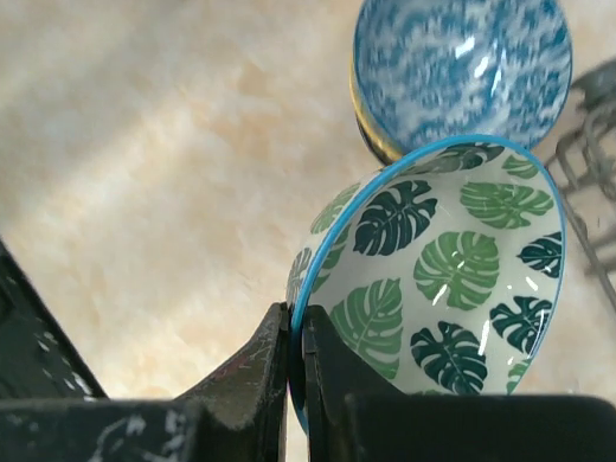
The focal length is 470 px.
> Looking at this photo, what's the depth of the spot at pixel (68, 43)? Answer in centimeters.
40.4 cm
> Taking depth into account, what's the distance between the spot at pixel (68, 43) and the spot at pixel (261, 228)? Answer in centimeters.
24.0 cm
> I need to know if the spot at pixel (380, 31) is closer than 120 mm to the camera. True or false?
false
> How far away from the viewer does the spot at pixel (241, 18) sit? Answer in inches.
15.3 in
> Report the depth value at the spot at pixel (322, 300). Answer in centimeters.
16.0 cm
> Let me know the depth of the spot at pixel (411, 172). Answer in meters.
0.160 m
